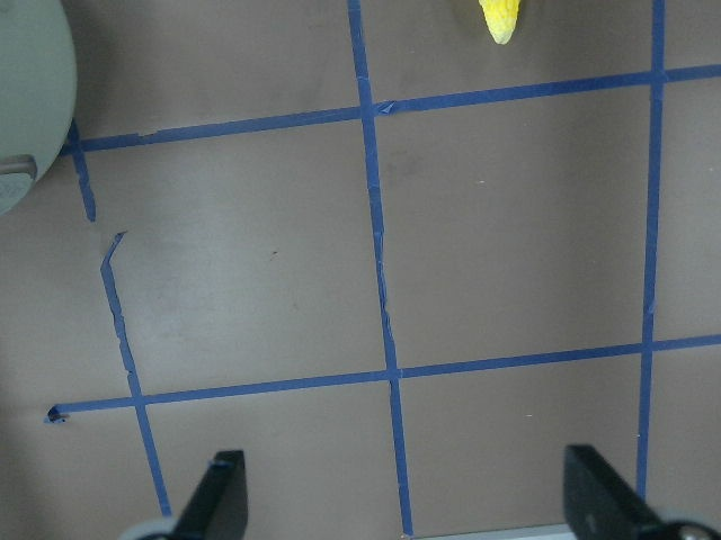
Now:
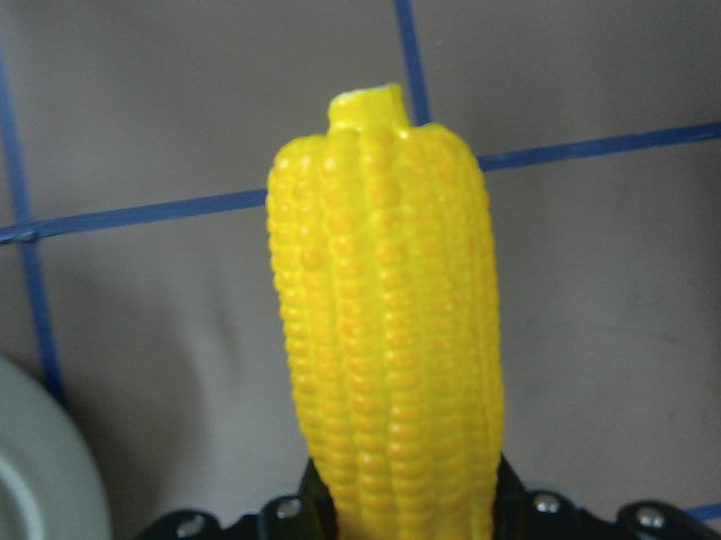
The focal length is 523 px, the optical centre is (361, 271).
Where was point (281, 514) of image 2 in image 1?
on the gripper
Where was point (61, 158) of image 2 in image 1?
out of view
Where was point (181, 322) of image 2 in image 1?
out of view
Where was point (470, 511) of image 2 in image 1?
moved
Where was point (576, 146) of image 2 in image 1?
out of view
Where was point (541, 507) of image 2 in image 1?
on the gripper
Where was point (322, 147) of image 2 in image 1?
out of view
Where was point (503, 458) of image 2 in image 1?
on the gripper
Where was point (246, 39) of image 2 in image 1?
out of view
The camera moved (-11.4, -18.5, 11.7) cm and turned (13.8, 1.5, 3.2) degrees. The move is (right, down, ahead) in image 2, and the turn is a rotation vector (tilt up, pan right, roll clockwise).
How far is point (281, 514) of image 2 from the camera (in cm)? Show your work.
In image 1: it moves with the camera, so can't triangulate
Depth by eye ≈ 11.0 cm
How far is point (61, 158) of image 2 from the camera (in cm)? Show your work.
In image 1: out of view, so can't triangulate
Depth by eye ≈ 31.1 cm
